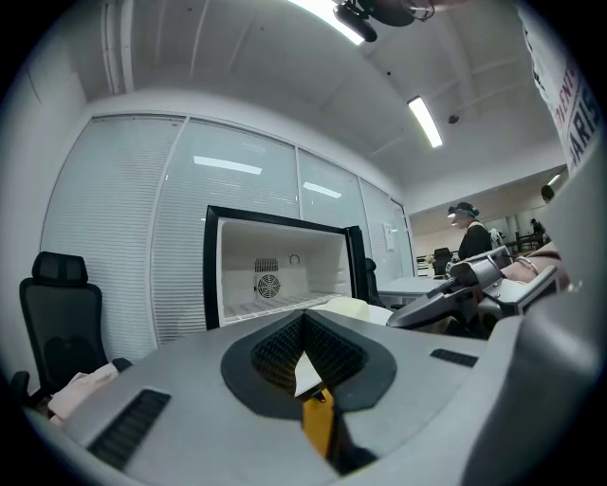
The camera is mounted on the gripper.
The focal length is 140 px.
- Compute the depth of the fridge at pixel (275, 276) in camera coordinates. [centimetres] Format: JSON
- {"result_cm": 48.3}
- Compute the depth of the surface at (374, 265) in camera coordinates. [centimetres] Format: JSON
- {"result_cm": 132.3}
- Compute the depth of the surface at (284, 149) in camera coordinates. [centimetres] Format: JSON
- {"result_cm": 124.6}
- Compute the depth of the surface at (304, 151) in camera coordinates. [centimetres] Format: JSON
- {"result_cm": 140.3}
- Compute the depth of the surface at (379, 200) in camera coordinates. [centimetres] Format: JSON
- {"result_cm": 220.9}
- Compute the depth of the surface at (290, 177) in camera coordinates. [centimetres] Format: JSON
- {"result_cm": 121.0}
